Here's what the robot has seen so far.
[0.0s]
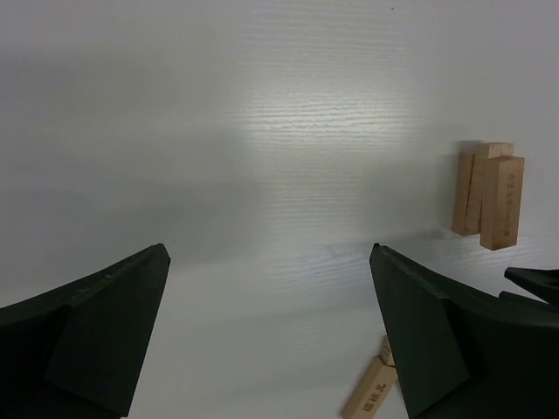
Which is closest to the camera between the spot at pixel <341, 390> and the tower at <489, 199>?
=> The tower at <489, 199>
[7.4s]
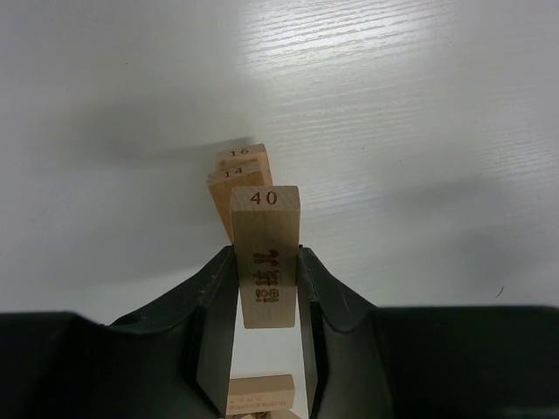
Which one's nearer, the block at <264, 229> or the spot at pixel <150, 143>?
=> The block at <264, 229>
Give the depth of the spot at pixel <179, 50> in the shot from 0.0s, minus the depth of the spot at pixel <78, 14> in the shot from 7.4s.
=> 0.077 m
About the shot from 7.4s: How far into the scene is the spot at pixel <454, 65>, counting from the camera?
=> 0.183 m
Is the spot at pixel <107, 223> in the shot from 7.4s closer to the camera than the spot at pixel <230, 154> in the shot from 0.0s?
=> Yep
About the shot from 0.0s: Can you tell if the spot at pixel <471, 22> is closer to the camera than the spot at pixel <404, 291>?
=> Nope
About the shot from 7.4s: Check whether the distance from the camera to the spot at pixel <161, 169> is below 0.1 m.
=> Nope
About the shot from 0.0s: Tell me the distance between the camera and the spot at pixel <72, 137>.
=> 0.223 m
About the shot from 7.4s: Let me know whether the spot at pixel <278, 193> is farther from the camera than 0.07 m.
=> Yep
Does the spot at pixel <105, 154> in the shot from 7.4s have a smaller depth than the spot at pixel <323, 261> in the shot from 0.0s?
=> Yep
